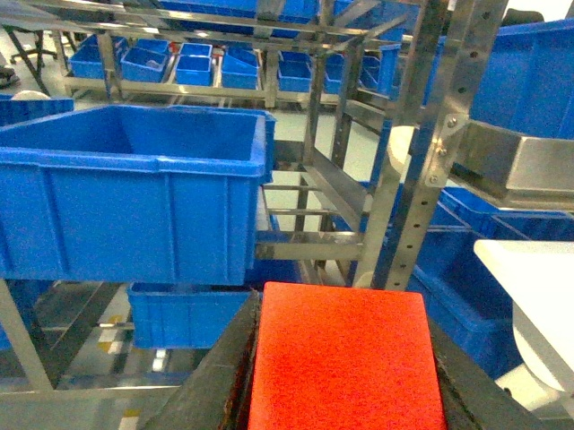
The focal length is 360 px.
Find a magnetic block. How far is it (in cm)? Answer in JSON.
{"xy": [345, 368], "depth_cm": 6.8}
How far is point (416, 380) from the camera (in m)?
0.07
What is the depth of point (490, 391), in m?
0.07
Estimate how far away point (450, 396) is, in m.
0.06
